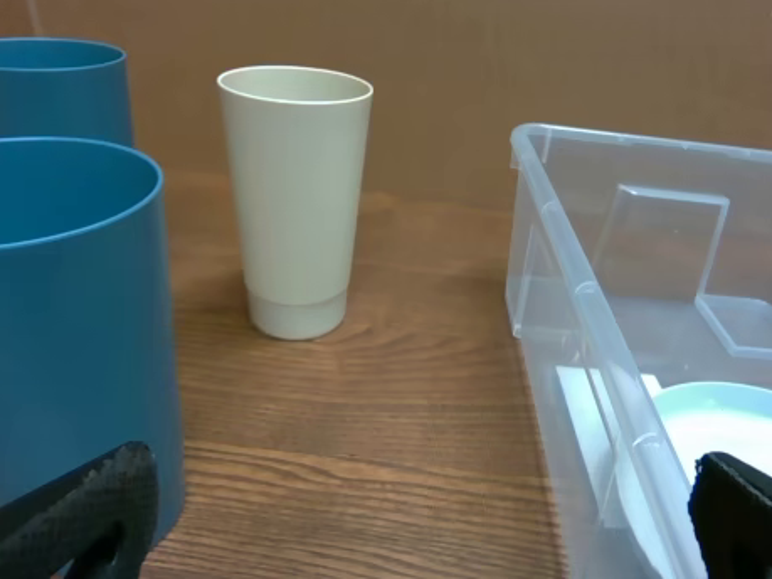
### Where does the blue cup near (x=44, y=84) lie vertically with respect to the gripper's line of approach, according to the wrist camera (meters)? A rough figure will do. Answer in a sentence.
Nudge it 0.04 metres up.

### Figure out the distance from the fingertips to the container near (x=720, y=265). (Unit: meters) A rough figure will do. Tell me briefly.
0.44 metres.

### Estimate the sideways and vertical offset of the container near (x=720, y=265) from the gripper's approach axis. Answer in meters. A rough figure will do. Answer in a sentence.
It's 0.24 metres right and 0.12 metres down.

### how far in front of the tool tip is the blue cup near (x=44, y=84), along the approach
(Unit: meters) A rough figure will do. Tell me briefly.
0.23 metres more.

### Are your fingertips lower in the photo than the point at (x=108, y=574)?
No.

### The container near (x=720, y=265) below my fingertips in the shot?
No.

